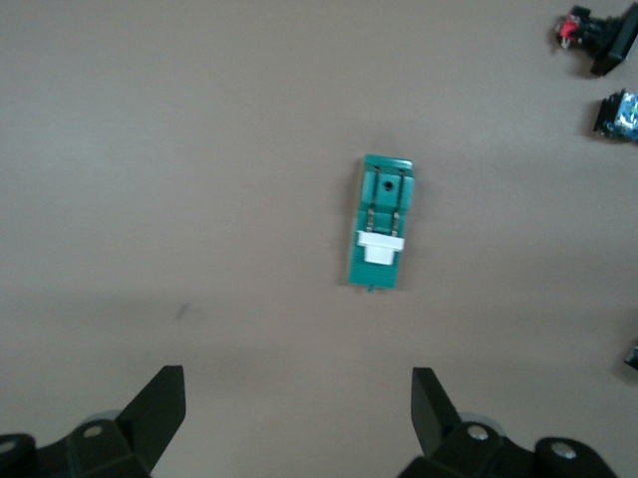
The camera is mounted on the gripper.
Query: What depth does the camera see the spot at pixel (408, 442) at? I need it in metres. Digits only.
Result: 0.387
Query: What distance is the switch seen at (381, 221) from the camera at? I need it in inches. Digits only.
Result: 13.2
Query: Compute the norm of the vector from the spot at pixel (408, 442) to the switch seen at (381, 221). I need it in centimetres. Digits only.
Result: 22.9
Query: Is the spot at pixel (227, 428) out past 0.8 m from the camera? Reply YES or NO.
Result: NO
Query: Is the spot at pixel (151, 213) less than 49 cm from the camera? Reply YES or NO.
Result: YES
